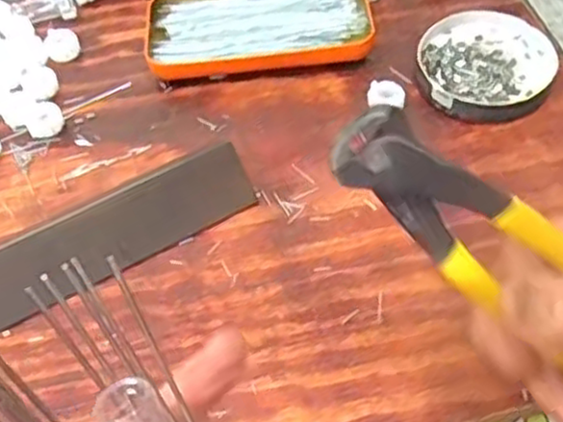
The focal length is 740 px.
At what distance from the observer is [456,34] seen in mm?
467

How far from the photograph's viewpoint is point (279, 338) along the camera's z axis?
36.2cm

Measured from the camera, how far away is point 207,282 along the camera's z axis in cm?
38.5

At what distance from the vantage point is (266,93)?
1.507ft

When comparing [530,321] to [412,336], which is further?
[412,336]

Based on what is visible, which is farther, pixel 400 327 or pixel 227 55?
pixel 227 55

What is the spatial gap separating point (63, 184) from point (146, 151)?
0.170 ft

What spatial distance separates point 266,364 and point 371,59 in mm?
219

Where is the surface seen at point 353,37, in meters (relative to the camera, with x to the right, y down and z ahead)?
(0.046, -0.112, 0.470)

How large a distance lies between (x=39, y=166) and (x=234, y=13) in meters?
0.163

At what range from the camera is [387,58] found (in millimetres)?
471

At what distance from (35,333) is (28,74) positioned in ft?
0.609

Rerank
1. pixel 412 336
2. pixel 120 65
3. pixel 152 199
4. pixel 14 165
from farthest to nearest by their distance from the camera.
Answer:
pixel 120 65 > pixel 14 165 > pixel 152 199 > pixel 412 336

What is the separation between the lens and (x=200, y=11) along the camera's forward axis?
49.5 centimetres

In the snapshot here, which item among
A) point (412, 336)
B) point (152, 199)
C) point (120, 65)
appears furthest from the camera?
point (120, 65)

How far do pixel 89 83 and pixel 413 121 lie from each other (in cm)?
20.9

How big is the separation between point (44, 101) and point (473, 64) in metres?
0.267

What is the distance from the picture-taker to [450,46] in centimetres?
46.1

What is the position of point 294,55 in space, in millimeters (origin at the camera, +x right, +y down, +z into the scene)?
(8, -100, 471)

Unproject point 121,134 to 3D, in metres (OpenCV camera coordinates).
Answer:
(-0.097, -0.047, 0.449)

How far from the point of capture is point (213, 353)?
22.6 cm

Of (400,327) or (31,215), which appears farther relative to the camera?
(31,215)

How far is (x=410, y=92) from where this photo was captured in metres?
0.454
